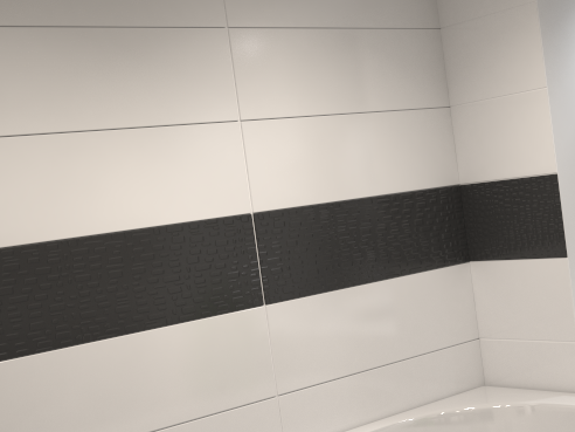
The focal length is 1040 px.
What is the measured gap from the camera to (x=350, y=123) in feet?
11.2

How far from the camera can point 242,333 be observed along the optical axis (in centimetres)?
311

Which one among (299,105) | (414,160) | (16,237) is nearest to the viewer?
(16,237)

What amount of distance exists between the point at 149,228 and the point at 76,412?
53 cm

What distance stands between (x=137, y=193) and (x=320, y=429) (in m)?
0.95

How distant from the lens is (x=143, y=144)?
2.96 m

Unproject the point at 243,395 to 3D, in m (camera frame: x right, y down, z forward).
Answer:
(-0.13, 0.53, 3.10)

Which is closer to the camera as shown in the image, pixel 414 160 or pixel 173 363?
pixel 173 363

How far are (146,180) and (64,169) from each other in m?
0.24

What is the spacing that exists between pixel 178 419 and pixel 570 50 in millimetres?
1733

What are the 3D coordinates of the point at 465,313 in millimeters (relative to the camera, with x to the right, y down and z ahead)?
(636, 347, 3658)

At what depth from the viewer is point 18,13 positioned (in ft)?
9.13

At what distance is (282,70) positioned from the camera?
3.26m

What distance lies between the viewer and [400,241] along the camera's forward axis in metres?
3.50

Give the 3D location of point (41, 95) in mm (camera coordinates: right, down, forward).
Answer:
(-637, -314, 2807)

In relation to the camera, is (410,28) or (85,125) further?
(410,28)

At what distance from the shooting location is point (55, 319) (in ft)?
9.14

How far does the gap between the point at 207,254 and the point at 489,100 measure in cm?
115

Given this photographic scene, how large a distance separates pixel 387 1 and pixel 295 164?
70 cm

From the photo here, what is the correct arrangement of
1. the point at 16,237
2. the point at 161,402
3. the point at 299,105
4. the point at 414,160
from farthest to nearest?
the point at 414,160, the point at 299,105, the point at 161,402, the point at 16,237

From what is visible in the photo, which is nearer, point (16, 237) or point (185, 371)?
point (16, 237)

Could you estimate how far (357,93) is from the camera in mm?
3427

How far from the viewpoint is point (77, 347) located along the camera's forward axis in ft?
9.24
